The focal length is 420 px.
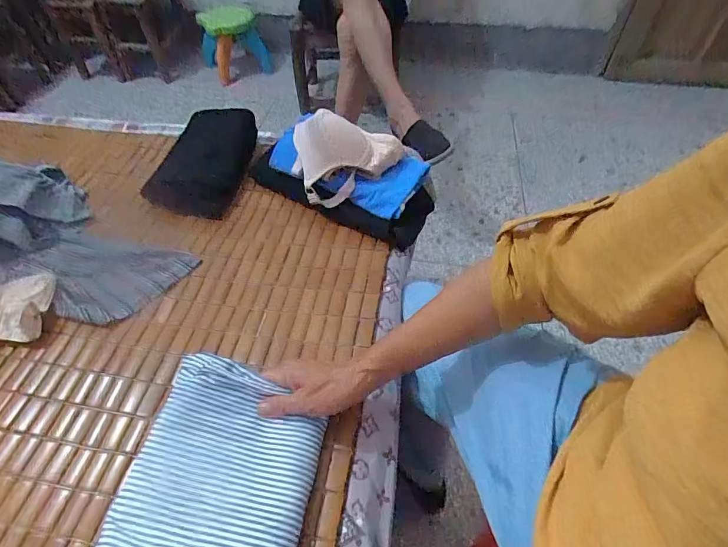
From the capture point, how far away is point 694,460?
197mm

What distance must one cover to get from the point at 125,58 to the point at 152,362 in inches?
80.78

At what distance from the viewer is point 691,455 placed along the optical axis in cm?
19.8

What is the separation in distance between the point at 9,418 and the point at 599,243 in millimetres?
651

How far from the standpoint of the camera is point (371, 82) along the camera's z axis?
153.5 cm

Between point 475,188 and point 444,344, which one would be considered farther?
point 475,188

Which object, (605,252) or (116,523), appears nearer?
(605,252)

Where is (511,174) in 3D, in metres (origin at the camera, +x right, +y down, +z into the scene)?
(0.531, -0.355, 1.504)

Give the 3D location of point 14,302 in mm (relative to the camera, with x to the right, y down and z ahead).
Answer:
(-450, 37, 538)

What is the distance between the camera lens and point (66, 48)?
1934 mm

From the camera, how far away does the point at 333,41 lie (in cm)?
167.8

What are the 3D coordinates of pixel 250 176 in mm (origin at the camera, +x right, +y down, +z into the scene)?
(-201, -171, 736)

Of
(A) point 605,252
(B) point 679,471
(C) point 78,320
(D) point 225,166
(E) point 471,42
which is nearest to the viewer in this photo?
(B) point 679,471

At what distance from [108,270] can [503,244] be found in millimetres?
554

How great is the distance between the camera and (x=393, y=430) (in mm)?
483

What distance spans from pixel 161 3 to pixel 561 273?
6.459ft

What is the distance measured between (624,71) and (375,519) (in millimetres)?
2376

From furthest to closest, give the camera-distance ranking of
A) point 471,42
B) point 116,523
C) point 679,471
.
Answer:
point 471,42 → point 116,523 → point 679,471

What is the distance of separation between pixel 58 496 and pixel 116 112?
7.608 ft

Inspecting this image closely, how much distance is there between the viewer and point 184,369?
16.84 inches

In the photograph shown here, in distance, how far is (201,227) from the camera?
0.680 meters

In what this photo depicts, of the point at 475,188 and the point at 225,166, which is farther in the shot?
the point at 475,188

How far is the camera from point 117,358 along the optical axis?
534 millimetres
